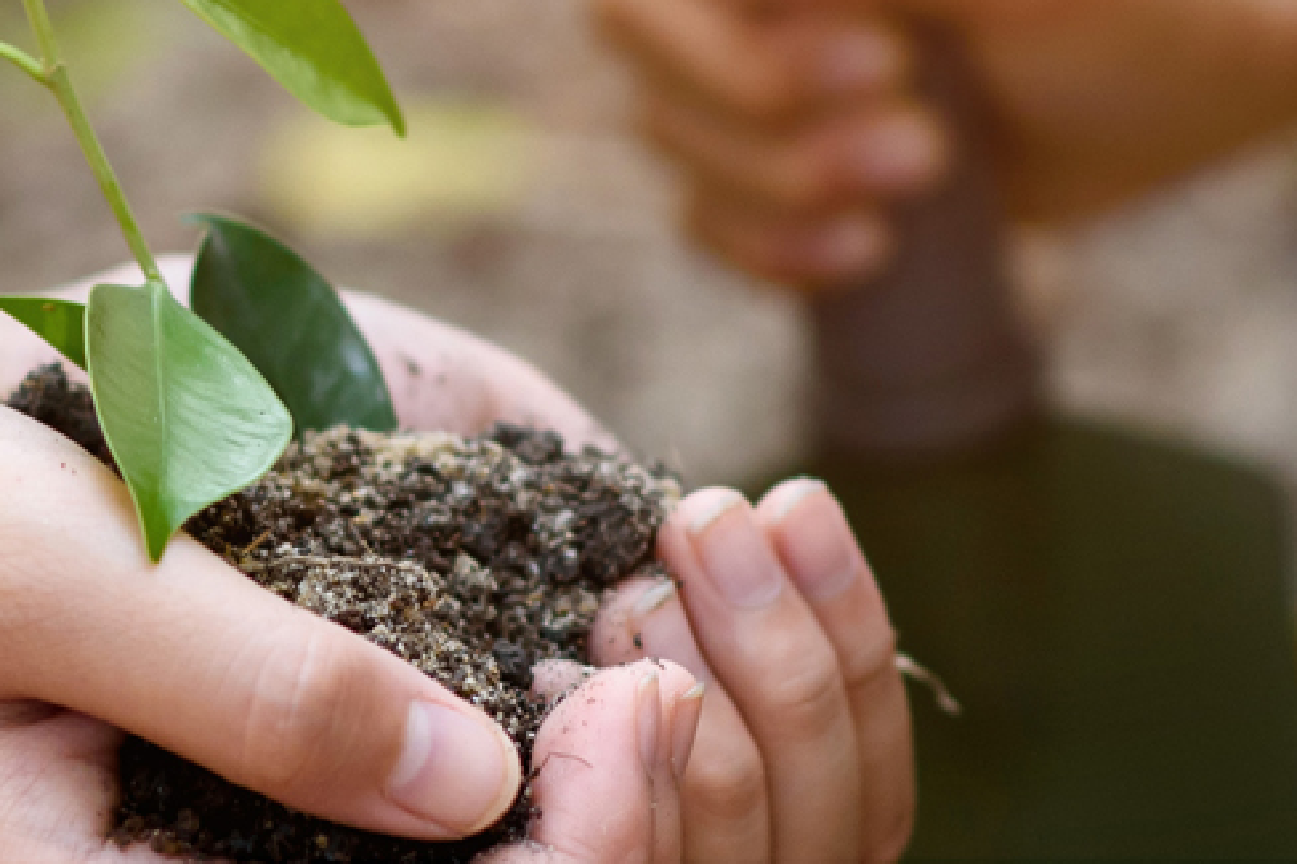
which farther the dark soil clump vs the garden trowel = the garden trowel
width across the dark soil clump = 6.6 cm
